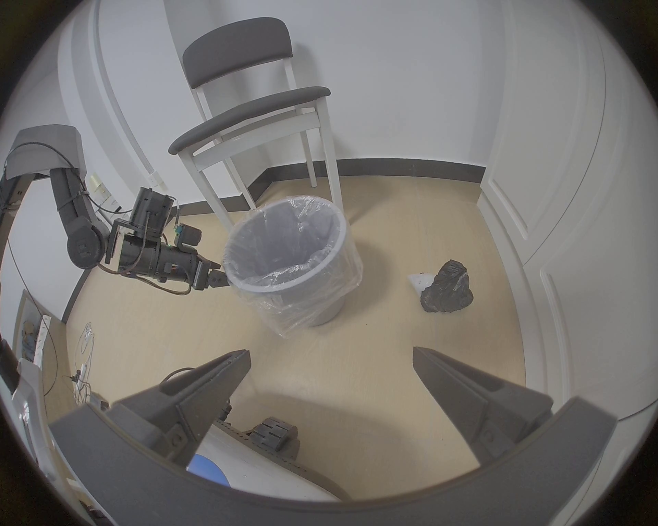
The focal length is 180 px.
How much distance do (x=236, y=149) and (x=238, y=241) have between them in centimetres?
22.0

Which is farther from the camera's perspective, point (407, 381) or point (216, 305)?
point (216, 305)

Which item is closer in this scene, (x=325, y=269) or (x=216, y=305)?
(x=325, y=269)

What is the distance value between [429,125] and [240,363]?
3.097ft

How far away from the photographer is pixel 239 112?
270 mm

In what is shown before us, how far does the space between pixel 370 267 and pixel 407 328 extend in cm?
20.2

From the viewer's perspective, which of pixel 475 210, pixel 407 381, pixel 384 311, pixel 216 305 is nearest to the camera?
pixel 407 381

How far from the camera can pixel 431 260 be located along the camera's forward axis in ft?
1.616

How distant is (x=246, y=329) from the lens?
0.459 metres

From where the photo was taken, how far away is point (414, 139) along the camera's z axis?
0.646m

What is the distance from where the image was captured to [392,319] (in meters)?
0.413

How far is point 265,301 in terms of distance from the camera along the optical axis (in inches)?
10.08

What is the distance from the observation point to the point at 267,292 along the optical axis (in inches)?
9.50

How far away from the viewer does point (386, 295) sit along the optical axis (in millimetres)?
456

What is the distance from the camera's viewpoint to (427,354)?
7.9 cm

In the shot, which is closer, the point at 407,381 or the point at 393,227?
the point at 407,381

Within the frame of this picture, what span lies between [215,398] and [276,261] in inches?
14.03

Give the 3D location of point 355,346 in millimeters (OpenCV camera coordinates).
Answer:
(62, 193, 392)

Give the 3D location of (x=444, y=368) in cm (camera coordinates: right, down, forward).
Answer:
(5.1, 4.6, 6.2)

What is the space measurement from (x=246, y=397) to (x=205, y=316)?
0.304 meters

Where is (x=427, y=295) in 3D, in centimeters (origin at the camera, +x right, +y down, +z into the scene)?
(22.3, 7.2, 36.9)

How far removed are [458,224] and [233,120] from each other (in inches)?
29.36

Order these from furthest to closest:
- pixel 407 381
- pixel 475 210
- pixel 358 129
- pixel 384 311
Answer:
pixel 358 129, pixel 475 210, pixel 384 311, pixel 407 381
